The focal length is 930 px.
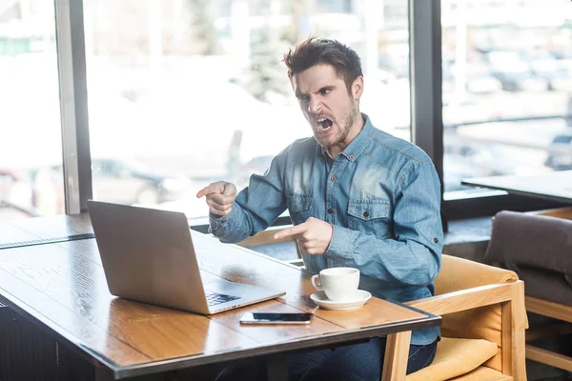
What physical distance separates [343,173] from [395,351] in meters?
0.54

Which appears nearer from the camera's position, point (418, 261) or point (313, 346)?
point (313, 346)

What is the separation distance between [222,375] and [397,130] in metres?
2.06

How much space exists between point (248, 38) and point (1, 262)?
1.63 metres

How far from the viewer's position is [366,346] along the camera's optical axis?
7.28 ft

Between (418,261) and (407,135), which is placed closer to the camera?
(418,261)

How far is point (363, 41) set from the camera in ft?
13.2

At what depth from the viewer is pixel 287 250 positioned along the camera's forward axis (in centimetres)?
392

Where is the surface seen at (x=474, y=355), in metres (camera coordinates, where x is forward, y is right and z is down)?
(2.38, 0.48, 0.42)

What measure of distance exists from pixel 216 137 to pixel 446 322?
1525mm

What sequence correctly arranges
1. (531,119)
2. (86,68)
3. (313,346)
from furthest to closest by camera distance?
1. (531,119)
2. (86,68)
3. (313,346)

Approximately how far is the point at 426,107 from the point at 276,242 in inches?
35.8

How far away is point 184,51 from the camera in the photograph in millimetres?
3699

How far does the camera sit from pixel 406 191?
7.73 feet

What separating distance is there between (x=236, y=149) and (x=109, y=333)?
2.09 meters

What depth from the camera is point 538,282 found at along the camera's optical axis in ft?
10.7

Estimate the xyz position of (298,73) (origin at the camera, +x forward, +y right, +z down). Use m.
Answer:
(2.48, 0.03, -0.31)

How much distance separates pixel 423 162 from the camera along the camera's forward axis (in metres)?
2.39

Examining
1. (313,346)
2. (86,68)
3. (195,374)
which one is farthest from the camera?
(86,68)

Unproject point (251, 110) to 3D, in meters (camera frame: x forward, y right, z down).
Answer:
(3.86, -0.14, -0.33)

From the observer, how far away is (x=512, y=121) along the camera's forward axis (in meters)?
4.35

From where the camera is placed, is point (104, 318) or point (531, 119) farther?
point (531, 119)

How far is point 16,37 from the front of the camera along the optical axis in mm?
3480
